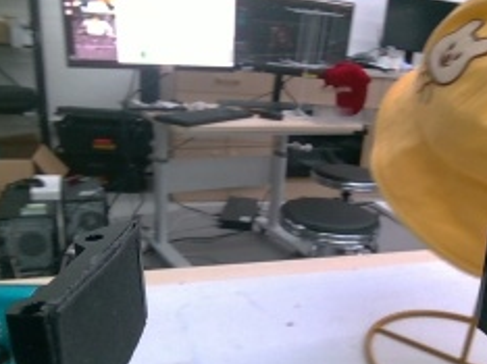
Prompt: Work out how far the hat located at <346, 75> is from the camera's viewpoint. (in feet) A rough figure will do. Write numbers in words.
Response: six feet

